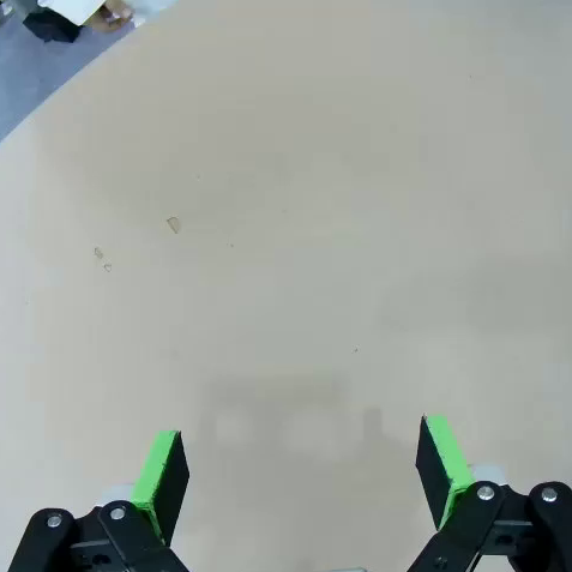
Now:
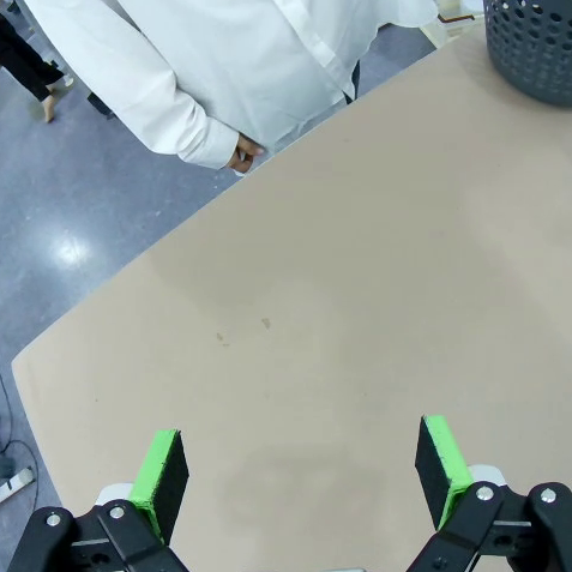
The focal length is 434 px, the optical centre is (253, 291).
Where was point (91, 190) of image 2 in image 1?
[25, 118]
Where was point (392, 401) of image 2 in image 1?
[409, 362]
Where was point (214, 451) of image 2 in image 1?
[98, 449]
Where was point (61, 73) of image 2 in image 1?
[0, 2]
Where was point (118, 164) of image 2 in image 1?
[53, 88]
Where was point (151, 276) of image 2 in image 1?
[15, 169]
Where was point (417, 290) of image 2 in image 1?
[445, 165]
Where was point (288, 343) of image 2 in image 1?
[215, 258]
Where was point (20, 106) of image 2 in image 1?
out of view
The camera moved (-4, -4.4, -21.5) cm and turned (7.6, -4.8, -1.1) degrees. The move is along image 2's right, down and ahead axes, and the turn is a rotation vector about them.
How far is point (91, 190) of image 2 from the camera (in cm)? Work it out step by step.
Same point in image 1: (25, 118)
Lens distortion: too large to triangulate
Depth by eye: about 183.4 cm
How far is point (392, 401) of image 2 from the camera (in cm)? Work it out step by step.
Same point in image 1: (409, 362)
Lens distortion: too large to triangulate
Depth by eye: about 43.3 cm
